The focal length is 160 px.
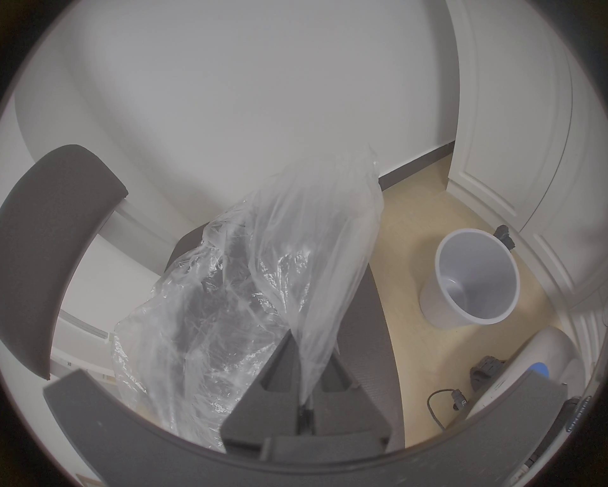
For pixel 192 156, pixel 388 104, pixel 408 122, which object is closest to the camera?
pixel 192 156

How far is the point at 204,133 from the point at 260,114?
17.2cm

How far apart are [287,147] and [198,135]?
279 millimetres

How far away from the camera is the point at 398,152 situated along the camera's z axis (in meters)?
0.654

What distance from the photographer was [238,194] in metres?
0.553

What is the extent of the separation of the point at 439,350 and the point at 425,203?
62.2 cm

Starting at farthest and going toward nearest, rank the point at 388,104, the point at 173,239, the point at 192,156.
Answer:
1. the point at 388,104
2. the point at 192,156
3. the point at 173,239

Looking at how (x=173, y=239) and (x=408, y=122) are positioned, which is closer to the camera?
(x=173, y=239)

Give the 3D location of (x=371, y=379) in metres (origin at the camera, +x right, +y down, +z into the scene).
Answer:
(0.052, 0.103, 0.098)

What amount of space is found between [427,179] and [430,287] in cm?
69.1

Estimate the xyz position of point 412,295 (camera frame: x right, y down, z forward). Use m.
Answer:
(0.367, 0.174, 0.478)

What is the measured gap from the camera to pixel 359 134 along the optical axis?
0.541m

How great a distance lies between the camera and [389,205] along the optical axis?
2.377ft

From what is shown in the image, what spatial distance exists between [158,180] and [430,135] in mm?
1213

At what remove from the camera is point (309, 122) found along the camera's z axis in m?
0.460

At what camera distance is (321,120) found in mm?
465

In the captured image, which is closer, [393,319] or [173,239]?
[173,239]

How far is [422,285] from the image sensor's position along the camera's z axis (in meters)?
0.482

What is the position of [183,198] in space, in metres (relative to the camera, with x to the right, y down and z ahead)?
(-0.412, -0.157, 0.477)

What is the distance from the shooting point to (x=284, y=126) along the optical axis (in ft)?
1.466

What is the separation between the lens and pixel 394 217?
2.232ft

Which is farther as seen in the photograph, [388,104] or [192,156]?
[388,104]

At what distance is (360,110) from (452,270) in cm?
62.9
